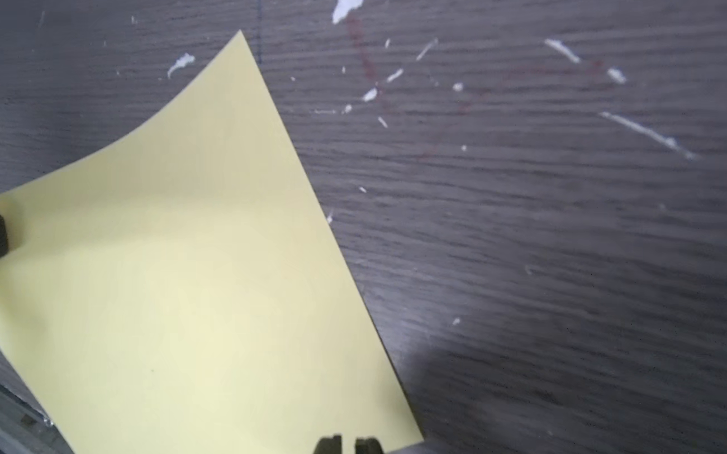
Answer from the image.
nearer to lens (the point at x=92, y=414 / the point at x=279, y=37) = point at x=279, y=37
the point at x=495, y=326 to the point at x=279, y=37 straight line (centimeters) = 11
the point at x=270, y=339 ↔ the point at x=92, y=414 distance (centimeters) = 9
